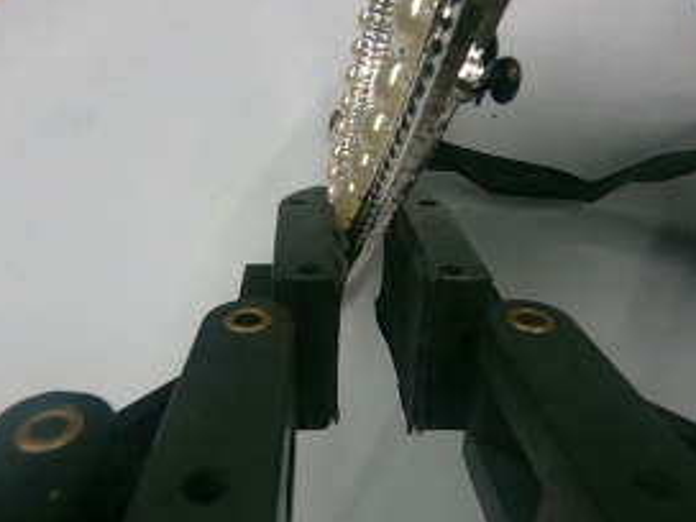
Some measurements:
[INFO] the point at column 65, row 341 vs the point at column 589, row 323 depth delta (cm): 2.2
[INFO] front-most of the point at column 490, row 305, the point at column 167, row 372: point at column 490, row 305
[INFO] the point at column 205, row 57 distance from lens (cm): 22.5
